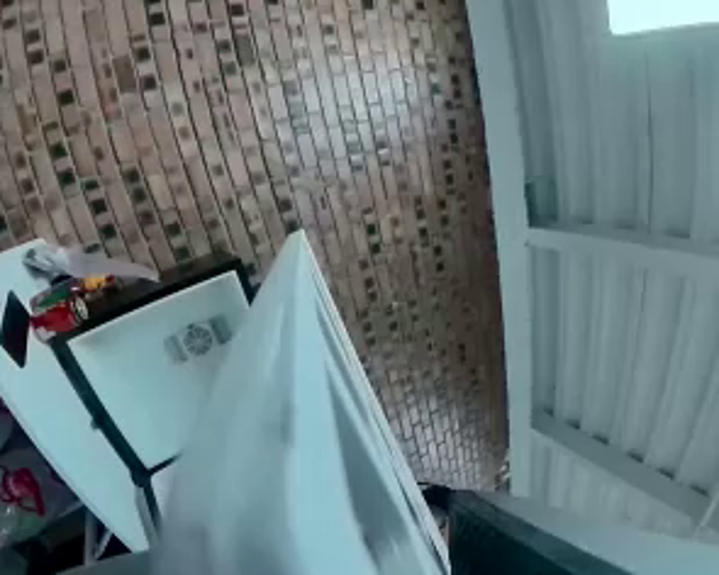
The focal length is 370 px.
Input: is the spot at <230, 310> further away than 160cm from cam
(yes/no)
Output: no
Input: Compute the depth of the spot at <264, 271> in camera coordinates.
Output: 126cm
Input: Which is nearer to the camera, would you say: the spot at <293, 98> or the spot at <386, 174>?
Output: the spot at <293, 98>
